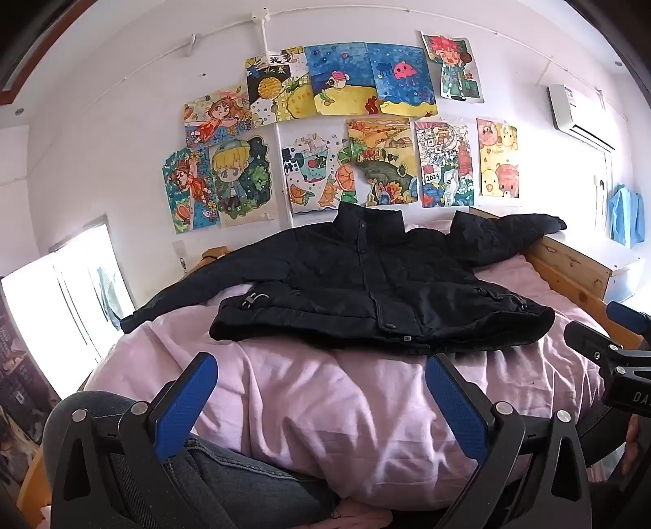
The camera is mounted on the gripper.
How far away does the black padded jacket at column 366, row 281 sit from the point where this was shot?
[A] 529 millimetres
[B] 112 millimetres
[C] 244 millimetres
[A] 529 millimetres
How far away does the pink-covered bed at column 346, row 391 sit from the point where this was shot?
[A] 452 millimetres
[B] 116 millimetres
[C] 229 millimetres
[C] 229 millimetres
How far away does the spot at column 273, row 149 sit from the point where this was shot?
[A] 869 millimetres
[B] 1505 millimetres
[A] 869 millimetres
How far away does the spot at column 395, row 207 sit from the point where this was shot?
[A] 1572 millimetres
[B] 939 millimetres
[B] 939 millimetres
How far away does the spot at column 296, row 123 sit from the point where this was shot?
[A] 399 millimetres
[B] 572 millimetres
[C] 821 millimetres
[C] 821 millimetres
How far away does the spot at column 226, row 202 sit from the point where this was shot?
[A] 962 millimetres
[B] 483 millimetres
[A] 962 millimetres
